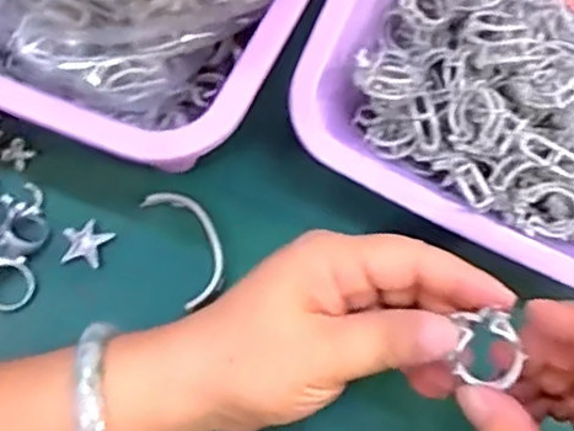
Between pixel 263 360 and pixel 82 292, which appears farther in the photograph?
pixel 82 292

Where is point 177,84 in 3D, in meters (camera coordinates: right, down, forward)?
(-0.053, -0.064, 0.360)

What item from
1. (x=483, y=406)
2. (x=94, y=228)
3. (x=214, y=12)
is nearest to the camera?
(x=483, y=406)

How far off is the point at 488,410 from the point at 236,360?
0.298 ft

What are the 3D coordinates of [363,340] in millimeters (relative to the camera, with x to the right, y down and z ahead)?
(28, 45, 266)

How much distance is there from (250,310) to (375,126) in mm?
132

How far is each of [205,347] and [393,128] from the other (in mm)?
155

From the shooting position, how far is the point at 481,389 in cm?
25.9

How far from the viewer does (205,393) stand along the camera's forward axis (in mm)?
264

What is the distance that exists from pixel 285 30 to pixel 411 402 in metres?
0.182

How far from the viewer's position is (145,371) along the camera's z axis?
0.272m

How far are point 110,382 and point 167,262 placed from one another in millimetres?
108

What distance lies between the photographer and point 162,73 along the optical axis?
0.350 m

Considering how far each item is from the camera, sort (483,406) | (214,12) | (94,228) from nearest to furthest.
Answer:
(483,406) → (214,12) → (94,228)

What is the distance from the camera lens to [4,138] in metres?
0.394

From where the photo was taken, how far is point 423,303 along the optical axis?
0.292 metres

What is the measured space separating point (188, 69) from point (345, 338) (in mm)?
163

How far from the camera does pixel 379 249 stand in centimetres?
27.7

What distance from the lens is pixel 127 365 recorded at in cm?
27.5

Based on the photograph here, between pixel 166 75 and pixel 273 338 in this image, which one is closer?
pixel 273 338

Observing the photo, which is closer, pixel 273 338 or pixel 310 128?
pixel 273 338

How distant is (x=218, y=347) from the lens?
270mm

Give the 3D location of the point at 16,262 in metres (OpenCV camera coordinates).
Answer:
(-0.131, 0.023, 0.362)
